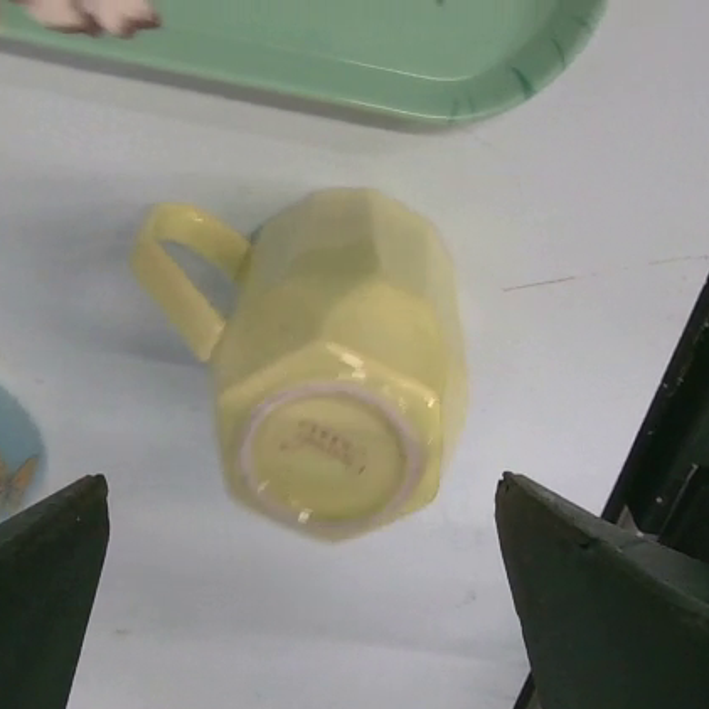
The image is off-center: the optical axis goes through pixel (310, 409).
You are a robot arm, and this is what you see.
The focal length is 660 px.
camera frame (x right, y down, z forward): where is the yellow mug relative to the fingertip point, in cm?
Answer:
0.8, -2.9, 0.9
